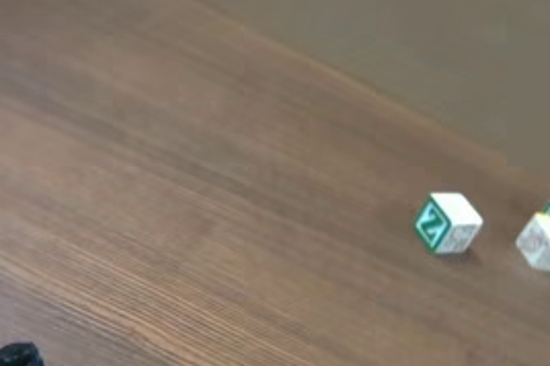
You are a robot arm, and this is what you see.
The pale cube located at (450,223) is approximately 44 millimetres in width.
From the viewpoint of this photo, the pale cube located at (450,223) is 446 millimetres away.
